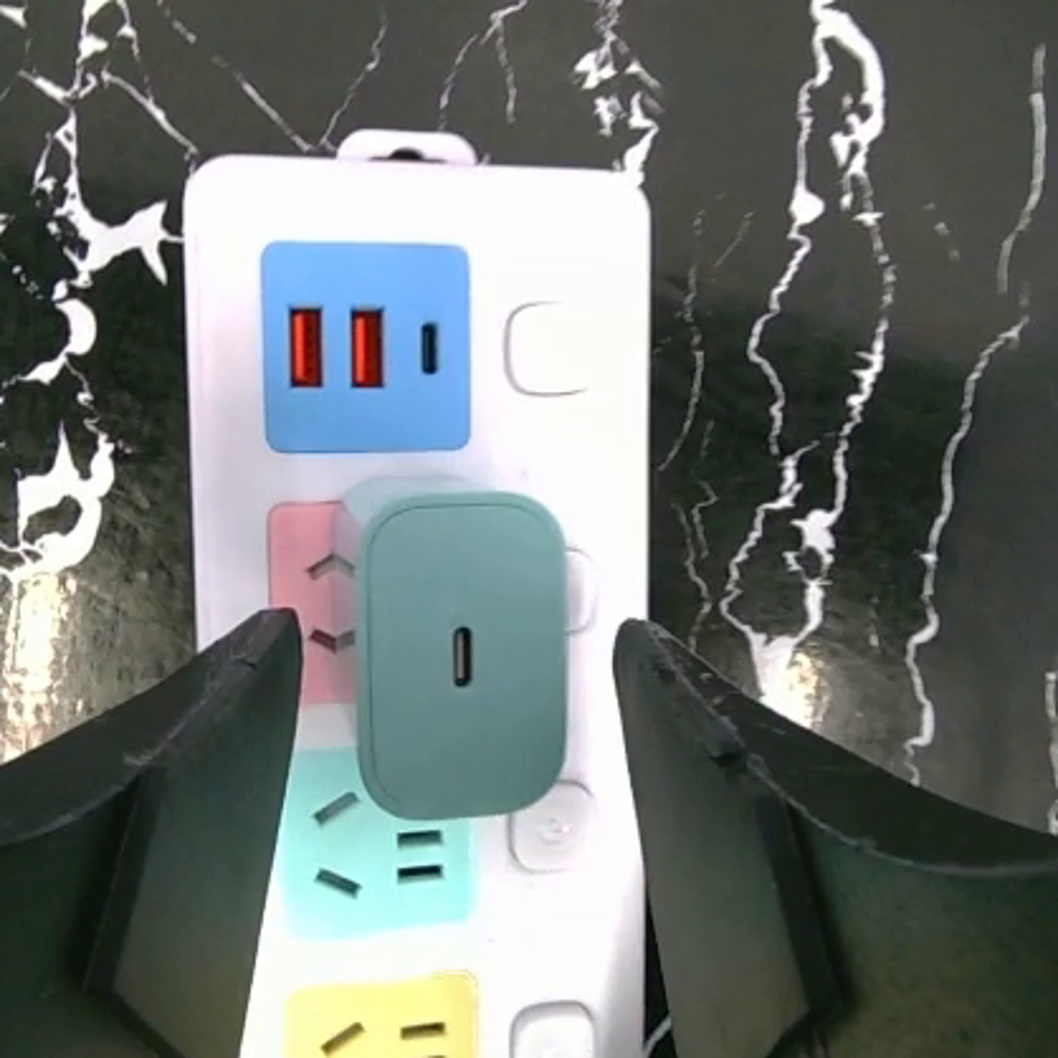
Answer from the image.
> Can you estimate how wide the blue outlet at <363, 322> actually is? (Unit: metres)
0.033
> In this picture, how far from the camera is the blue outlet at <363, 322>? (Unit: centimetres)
16.2
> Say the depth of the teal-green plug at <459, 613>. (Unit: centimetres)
12.7
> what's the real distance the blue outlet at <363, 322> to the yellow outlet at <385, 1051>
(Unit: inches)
5.0
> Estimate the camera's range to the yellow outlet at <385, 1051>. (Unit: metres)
0.172
